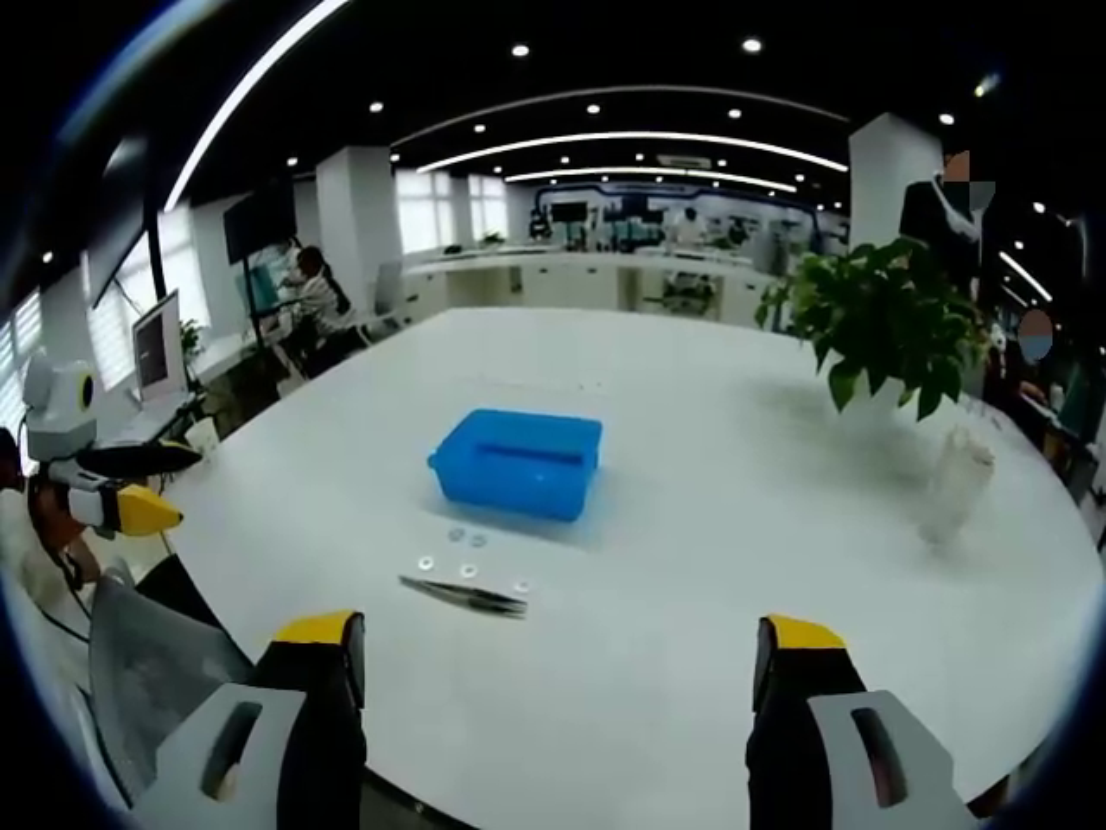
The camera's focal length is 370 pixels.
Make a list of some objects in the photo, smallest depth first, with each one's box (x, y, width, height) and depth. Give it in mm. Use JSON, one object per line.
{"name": "metal tweezers", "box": [399, 576, 128, 43], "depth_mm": 284}
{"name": "blue plastic box", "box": [429, 410, 174, 112], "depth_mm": 439}
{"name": "gray chair", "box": [354, 261, 52, 83], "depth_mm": 2173}
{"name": "computer monitor", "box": [622, 194, 26, 24], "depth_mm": 4377}
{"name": "computer monitor", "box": [551, 202, 38, 21], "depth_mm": 4539}

